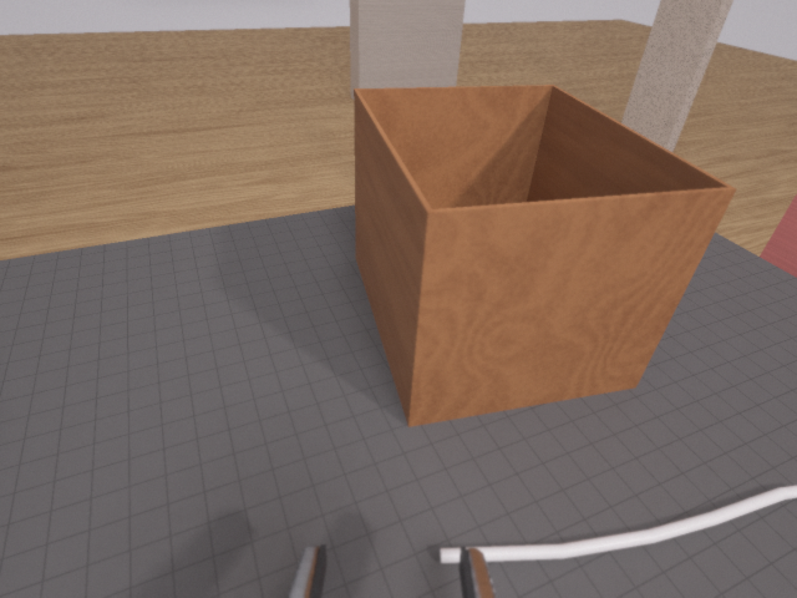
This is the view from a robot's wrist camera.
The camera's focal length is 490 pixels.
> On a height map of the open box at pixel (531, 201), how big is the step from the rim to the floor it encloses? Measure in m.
0.087
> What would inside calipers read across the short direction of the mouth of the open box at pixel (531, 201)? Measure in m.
0.094
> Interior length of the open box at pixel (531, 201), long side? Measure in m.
0.112
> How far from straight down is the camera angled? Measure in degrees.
52
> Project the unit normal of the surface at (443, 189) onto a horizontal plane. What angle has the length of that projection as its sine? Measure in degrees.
90
